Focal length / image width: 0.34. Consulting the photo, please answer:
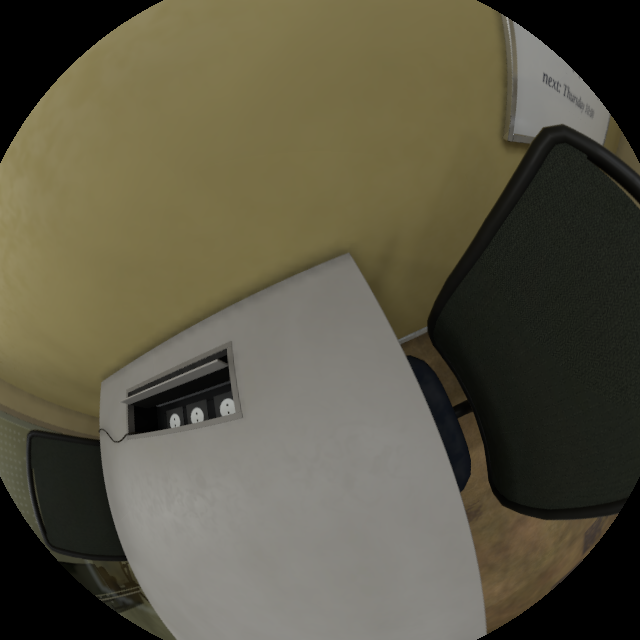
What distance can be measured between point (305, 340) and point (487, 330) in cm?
31.8

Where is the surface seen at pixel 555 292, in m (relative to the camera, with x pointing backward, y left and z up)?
(-0.152, -0.300, 0.035)

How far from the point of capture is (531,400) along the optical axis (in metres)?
0.203

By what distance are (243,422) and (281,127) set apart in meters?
0.452

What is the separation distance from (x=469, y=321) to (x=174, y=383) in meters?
0.607

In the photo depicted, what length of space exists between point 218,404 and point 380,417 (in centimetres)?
38.5

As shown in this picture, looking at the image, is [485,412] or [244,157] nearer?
[244,157]

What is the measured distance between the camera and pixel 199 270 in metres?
0.353

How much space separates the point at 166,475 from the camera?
11.74 inches

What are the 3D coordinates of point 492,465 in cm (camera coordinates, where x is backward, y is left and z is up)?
(-31.0, -41.4, -34.9)

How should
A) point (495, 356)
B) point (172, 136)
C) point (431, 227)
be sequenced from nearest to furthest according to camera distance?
1. point (172, 136)
2. point (495, 356)
3. point (431, 227)

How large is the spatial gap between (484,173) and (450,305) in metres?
0.341

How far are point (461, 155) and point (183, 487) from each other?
874 millimetres

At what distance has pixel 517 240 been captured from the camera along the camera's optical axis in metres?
0.186

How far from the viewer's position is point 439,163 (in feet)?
0.940

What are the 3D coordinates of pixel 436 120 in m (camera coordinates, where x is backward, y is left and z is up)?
(-0.209, -0.195, 0.334)

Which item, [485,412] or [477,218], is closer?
[485,412]

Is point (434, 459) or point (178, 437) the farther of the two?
point (178, 437)

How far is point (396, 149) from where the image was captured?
25.8cm

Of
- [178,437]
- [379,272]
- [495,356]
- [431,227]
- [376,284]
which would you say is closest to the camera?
[495,356]

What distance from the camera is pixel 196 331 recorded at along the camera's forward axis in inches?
17.57

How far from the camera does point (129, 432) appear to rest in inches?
14.75

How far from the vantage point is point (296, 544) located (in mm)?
202
